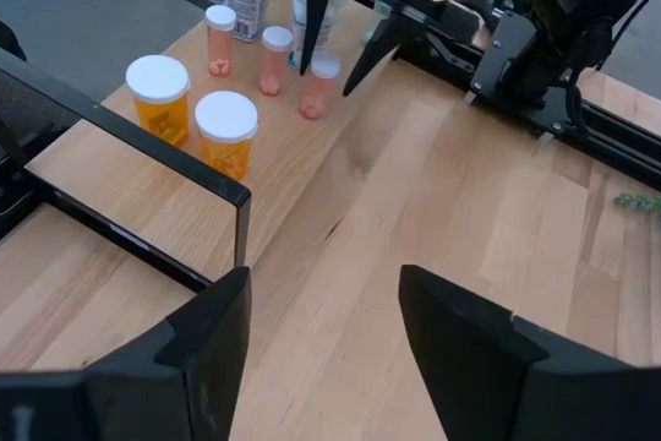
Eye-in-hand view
Query: I need to line up with the white bottle at [245, 17]. How far sideways?
A) left by 6 centimeters
B) right by 6 centimeters
Result: A
Query: What is the remaining forward travel for the fingers to reach the white bottle at [245, 17]?
A) 34 centimeters
B) 19 centimeters
C) 11 centimeters
Result: A
Query: For the next grasp on the white-capped orange bottle at [278, 38], shift left or shift right?
A) left
B) right
Result: A
Query: In the wrist cam, what up/down offset separates the end effector's pointing axis from the white-capped orange bottle at [278, 38]?
A) up by 8 centimeters
B) down by 8 centimeters
Result: A
Query: Need depth of the white-capped orange bottle at [278, 38] from the camera.
A) 35 centimeters
B) 22 centimeters
C) 15 centimeters
D) 9 centimeters
Result: A
